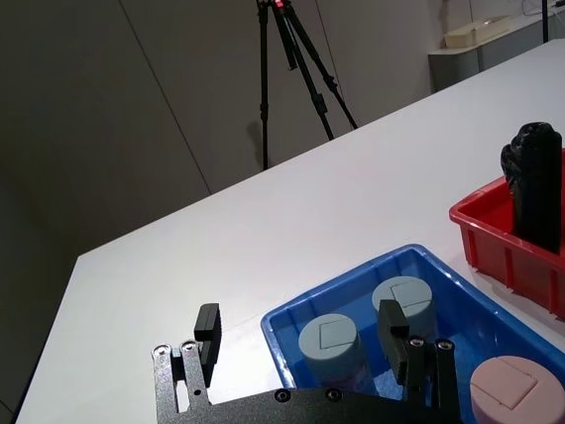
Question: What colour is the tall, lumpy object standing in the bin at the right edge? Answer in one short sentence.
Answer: It is black.

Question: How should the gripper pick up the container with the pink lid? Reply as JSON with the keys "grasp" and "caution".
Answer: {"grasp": "Close the fingers on opposite sides of it, then lift straight up", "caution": "Keep it upright and squeeze gently, in case the lid comes loose"}

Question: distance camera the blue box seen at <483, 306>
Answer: About 30.0 cm

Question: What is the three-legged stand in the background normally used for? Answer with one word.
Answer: Support

